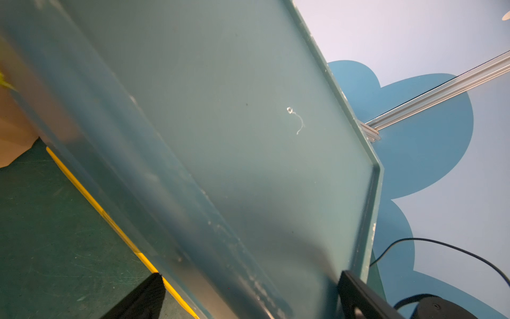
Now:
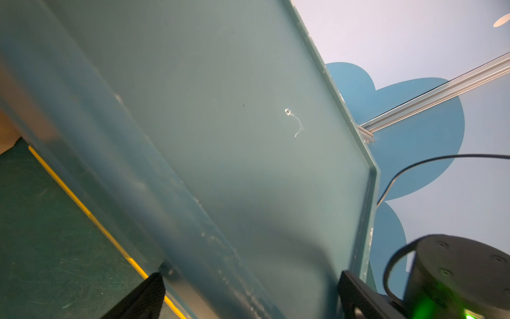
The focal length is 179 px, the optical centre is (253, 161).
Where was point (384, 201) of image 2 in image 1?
[390, 199]
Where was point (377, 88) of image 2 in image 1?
[382, 85]
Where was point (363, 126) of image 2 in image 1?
[369, 124]
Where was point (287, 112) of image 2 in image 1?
[289, 111]
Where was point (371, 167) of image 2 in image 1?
[375, 164]
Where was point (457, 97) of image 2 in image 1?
[466, 93]
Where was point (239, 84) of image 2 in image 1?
[242, 86]
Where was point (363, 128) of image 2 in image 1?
[368, 126]
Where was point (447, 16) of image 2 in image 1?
[453, 11]
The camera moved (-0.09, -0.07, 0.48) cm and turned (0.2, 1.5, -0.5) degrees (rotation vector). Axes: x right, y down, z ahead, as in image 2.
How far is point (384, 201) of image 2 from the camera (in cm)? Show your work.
In image 1: (390, 199)
Lens distortion: small
With the camera's turn undone = (390, 199) rotated by (-0.2, -1.5, 0.5) degrees = (382, 200)
Shift in x = 382 - 384 = -2 px, too small to triangulate
Depth by eye ≈ 64.6 cm
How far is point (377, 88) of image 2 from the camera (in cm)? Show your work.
In image 1: (382, 85)
Lens distortion: small
With the camera's turn undone = (382, 85) rotated by (-0.2, -1.5, 0.5) degrees = (375, 88)
Shift in x = 375 - 377 = -2 px, too small to triangulate
Depth by eye ≈ 53.9 cm
